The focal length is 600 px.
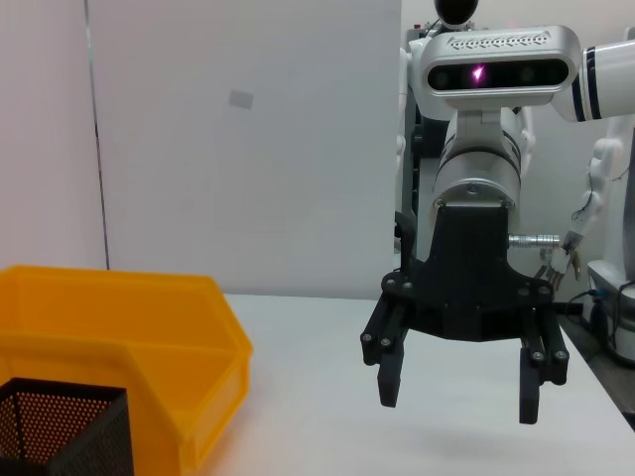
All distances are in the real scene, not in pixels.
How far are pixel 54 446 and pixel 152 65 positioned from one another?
55.9 cm

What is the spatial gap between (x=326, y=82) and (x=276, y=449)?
0.472 meters

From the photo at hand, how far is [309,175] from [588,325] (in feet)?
7.490

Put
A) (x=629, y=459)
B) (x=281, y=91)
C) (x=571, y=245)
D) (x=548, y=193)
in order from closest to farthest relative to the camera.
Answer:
(x=629, y=459)
(x=281, y=91)
(x=571, y=245)
(x=548, y=193)

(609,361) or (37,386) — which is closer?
(37,386)

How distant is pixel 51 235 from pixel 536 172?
234.9 cm

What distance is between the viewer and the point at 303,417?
0.513m

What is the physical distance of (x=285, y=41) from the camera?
29.97 inches

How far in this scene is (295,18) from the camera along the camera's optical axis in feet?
2.472

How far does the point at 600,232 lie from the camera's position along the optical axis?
2.713 metres

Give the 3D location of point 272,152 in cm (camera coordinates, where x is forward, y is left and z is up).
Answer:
(79.5, 5.1, 11.6)

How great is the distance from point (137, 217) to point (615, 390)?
1.968 m

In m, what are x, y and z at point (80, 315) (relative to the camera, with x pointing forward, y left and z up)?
(0.518, 0.196, -0.064)

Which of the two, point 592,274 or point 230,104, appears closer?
point 230,104

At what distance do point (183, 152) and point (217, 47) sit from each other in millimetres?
143

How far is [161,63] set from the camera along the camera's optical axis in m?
0.784

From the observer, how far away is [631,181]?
2.471 metres

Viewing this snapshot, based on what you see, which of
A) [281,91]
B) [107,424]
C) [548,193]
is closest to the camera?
[107,424]

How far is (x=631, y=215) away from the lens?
248.8 cm

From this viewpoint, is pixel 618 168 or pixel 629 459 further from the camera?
pixel 618 168

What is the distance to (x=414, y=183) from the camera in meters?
2.531

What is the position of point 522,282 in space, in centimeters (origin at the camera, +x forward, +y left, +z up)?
(36.7, -12.7, -2.5)

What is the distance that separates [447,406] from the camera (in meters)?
0.533
